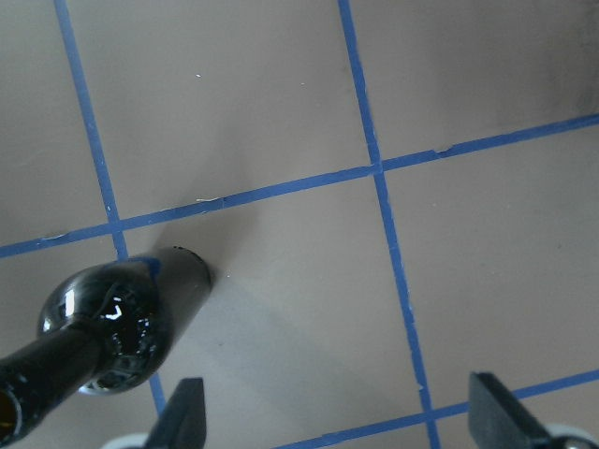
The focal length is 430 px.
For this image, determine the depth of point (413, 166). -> 392 mm
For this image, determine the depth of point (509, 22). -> 387 mm
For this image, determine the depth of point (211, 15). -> 379 mm
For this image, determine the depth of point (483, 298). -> 402 mm
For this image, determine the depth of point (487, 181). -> 395 mm
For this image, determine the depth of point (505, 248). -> 399 mm
